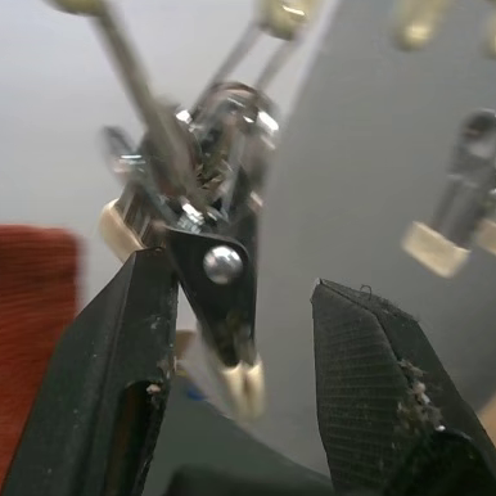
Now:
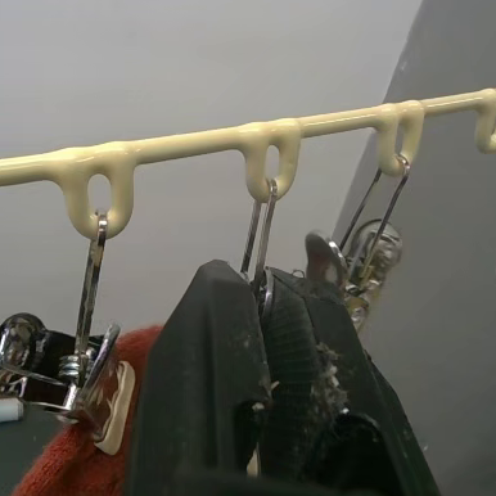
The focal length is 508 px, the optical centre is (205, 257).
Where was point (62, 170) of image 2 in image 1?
moved
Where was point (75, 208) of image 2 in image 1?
moved
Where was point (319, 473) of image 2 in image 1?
on the gripper
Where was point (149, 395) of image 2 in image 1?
on the gripper
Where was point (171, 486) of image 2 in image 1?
on the gripper
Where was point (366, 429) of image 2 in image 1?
on the gripper
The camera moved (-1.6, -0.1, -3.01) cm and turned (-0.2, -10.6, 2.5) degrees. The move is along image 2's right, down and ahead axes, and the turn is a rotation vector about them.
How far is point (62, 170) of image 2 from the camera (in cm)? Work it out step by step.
In image 1: it moved, so can't triangulate
Depth ≈ 10.4 cm
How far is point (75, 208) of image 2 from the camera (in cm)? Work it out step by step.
In image 1: it moved, so can't triangulate
Depth ≈ 10.7 cm
